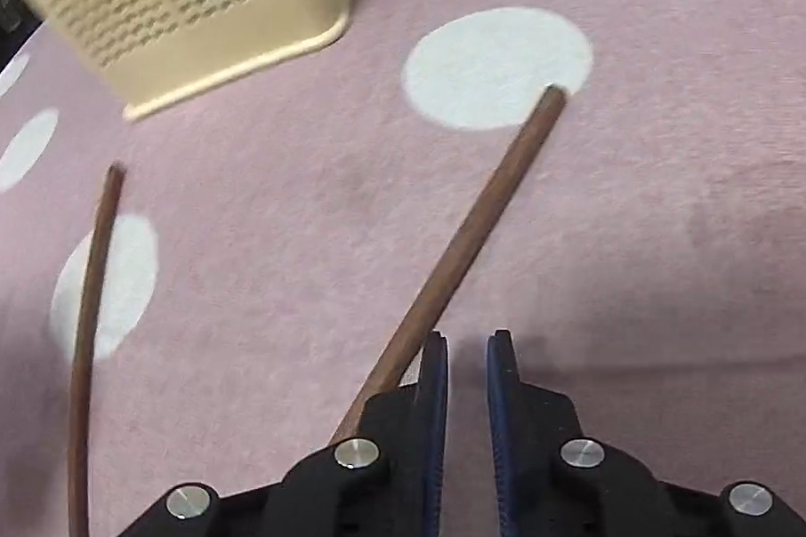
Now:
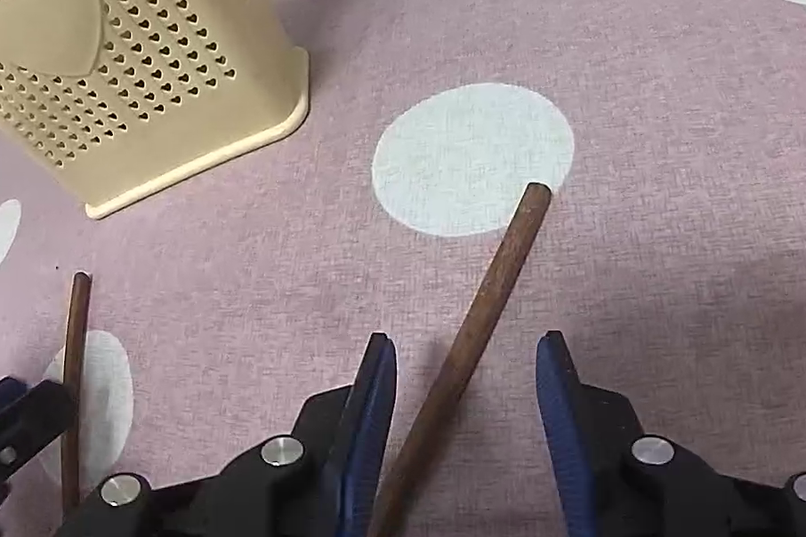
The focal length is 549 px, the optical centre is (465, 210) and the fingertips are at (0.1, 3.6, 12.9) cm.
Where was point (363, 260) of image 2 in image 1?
[391, 146]
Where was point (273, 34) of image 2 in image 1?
out of view
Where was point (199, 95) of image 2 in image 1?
[250, 0]
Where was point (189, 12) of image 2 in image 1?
out of view
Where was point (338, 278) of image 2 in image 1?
[366, 161]
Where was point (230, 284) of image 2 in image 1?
[263, 169]
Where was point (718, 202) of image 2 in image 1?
[719, 114]
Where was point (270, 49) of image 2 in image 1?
out of view
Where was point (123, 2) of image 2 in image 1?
out of view
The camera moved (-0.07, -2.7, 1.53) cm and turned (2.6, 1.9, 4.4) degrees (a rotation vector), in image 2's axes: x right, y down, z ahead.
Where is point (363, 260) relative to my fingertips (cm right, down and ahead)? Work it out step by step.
Match in image 1: (391, 146)
Lens distortion: small
Corrected for the turn = (391, 146) rotated by (-2.6, -1.9, -4.4) degrees = (369, 177)
Disparity in y = 177 - 260 = -83 px
Pixels from centre = 177 - 210 = -33 px
Depth = (focal length * move down - pixels from centre * move ahead) / disparity = (549 * (-2.7) - (-33) * 1.53) / (-83) = (-1482.3 - (-50.49)) / (-83) = -1431.81 / (-83) = 17.3 cm
Right of the camera = (x - centre x) * depth / focal length = (363 - 465) * 17.3 / 549 = -3.2 cm
Down from the camera = (y - centre y) * depth / focal length = (260 - 210) * 17.3 / 549 = 1.6 cm
From the fingertips = (right, down, depth) - fingertips = (-3.2, 1.6, 17.3) - (0.1, 3.6, 12.9) = (-3.3, -2.0, 4.4) cm
Between the fingers? no
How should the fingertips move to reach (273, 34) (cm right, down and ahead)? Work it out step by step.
Match in image 1: out of view, so can't triangulate
Depth by eye: about 21.1 cm
Right of the camera: about -8.0 cm
Down from the camera: about -7.4 cm
From the fingertips = (right, down, depth) - fingertips = (-8.0, -7.4, 21.1) - (0.1, 3.6, 12.9) = (-8.1, -11.0, 8.2) cm
Between the fingers? no
